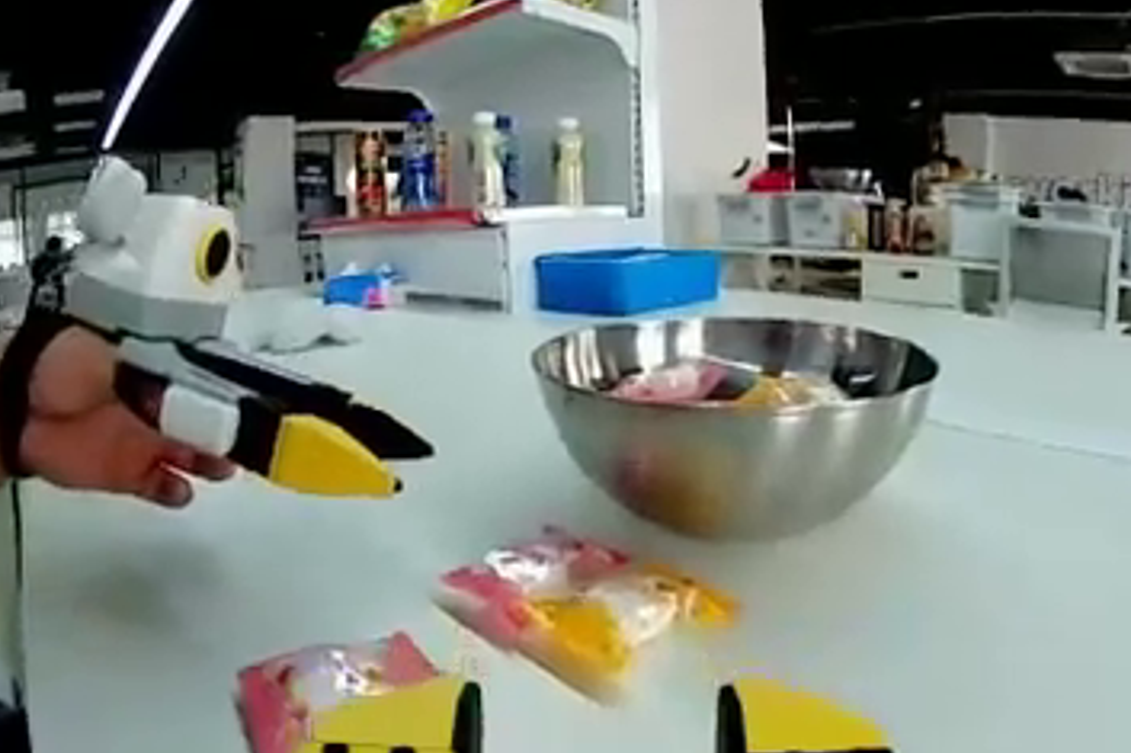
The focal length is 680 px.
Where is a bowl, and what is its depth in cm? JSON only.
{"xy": [735, 418], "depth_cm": 24.1}
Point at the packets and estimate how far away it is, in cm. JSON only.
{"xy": [584, 604], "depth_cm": 24.3}
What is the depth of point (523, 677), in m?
0.225
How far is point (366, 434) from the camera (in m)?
0.314
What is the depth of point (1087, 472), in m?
0.361
